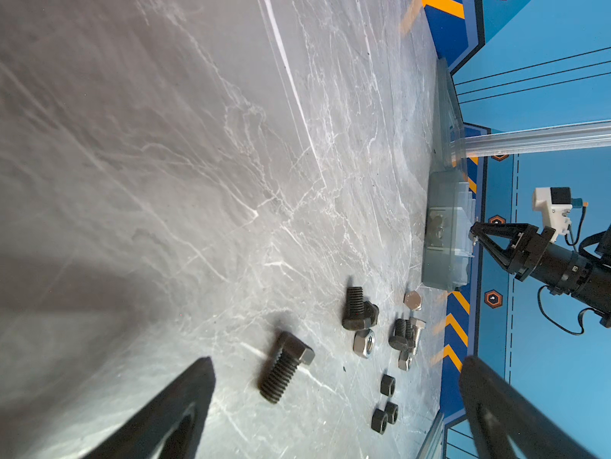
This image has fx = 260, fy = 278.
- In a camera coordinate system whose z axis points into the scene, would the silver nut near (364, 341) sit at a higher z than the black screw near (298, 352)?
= yes
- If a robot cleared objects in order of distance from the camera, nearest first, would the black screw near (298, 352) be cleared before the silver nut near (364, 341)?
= yes
